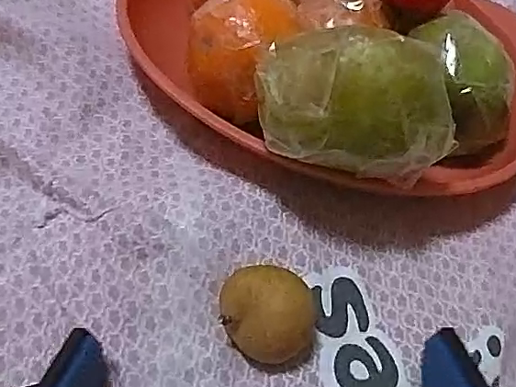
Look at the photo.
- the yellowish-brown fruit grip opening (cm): 2.3
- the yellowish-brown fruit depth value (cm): 13.0
